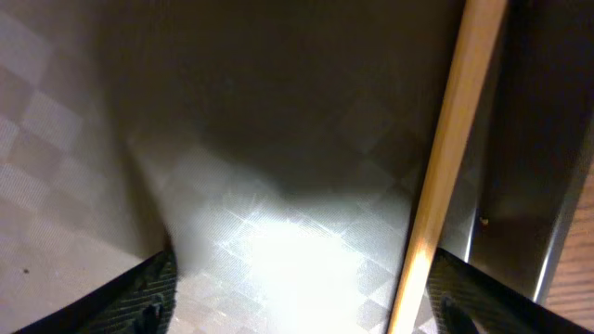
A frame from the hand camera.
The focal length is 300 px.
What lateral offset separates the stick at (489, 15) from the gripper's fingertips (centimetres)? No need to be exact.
4 cm to the right

